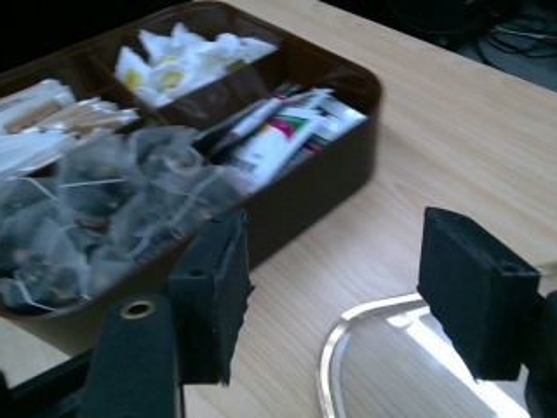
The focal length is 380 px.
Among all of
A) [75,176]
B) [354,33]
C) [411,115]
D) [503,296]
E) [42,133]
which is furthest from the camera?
[354,33]

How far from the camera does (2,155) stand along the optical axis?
0.859ft

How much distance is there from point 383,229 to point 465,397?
4.24 inches

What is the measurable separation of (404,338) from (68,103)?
0.315m

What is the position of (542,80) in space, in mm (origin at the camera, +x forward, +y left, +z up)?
(1371, -1006, 488)

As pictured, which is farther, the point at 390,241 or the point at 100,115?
the point at 100,115

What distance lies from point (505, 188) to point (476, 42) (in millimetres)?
1666

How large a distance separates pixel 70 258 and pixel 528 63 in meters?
1.786

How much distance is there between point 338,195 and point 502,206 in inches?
4.39

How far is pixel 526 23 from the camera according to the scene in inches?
64.61

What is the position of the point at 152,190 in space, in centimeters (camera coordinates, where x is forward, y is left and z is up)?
(22.3, 7.2, 1.0)

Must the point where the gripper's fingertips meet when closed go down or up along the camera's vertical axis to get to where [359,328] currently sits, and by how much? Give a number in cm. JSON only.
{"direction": "down", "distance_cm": 6.0}

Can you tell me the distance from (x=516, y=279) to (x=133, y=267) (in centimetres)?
15.8

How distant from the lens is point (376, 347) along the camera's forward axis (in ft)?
0.659

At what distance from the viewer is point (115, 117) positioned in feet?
0.902

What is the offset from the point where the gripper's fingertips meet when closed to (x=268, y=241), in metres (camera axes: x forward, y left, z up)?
(0.122, 0.021, -0.013)

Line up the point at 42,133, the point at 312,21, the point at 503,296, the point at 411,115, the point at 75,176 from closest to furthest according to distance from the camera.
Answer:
1. the point at 503,296
2. the point at 75,176
3. the point at 42,133
4. the point at 411,115
5. the point at 312,21

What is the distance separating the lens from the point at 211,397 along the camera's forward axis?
0.646 feet

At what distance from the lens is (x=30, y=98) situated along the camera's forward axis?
12.42 inches

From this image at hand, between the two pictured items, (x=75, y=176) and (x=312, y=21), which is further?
(x=312, y=21)

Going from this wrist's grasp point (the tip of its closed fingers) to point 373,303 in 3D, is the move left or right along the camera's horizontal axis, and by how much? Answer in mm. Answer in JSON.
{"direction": "right", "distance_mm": 39}

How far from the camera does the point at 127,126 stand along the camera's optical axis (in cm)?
26.7

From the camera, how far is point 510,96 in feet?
1.053

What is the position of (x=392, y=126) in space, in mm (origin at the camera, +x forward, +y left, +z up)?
(314, -97, 70)

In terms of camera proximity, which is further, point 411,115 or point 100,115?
point 411,115

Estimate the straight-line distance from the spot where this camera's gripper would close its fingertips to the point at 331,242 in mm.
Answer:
138

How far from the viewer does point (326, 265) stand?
0.779 feet
